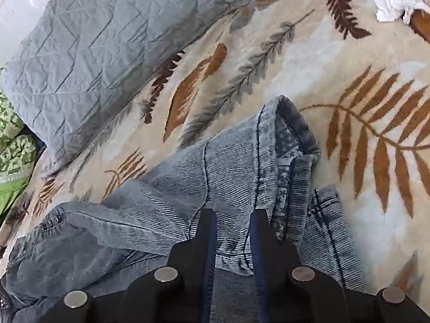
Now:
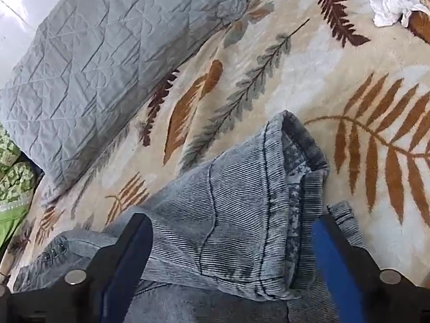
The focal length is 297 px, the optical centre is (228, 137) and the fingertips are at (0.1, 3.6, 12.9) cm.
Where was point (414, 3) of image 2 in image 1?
[416, 1]
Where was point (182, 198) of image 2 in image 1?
[177, 173]
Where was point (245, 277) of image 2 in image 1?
[230, 250]
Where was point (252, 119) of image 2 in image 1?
[251, 103]
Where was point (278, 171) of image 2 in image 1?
[269, 151]
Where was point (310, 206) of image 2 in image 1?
[298, 187]
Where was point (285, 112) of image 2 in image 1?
[282, 97]
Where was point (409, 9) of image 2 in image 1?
[411, 7]
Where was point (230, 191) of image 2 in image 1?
[223, 169]
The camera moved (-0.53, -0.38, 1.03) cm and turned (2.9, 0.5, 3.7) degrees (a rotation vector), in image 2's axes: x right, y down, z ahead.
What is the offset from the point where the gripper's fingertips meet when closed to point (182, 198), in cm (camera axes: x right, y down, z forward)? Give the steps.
In image 1: (177, 173)
Lens distortion: small
With the camera's turn undone = (177, 173) rotated by (-2.9, -0.5, -3.7) degrees = (177, 192)
Parallax in y = 192 - 198 = -6 px, too small to triangulate
Depth by eye ≈ 24.2 cm
Right of the camera ≈ -3.9 cm
Down from the camera ≈ 5.1 cm
From the fingertips = (right, down, depth) - fingertips = (-3.9, 5.1, 24.2) - (0.1, 3.6, 12.9) = (-4.0, 1.5, 11.3) cm
Would the fingertips close on that exact spot? no
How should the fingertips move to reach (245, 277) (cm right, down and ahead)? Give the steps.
In image 1: (230, 250)
Lens distortion: significant, but it mostly cancels in the depth
With the camera's turn undone = (230, 250) rotated by (-2.9, -0.5, -3.7) degrees = (235, 267)
Parallax in x = 235 - 245 = -10 px
Pixels from centre = 235 - 228 = 7 px
Depth = (focal length × move right - pixels from centre × move ahead) / parallax = (297 × (-0.53) - 7 × 1.03) / (-10) = (-157.41 - 7.21) / (-10) = -164.62 / (-10) = 16.5 cm
Right of the camera ≈ 1.0 cm
Down from the camera ≈ 8.5 cm
From the fingertips = (right, down, depth) - fingertips = (1.0, 8.5, 16.5) - (0.1, 3.6, 12.9) = (0.9, 4.9, 3.6) cm
Would the fingertips close on that exact spot? no
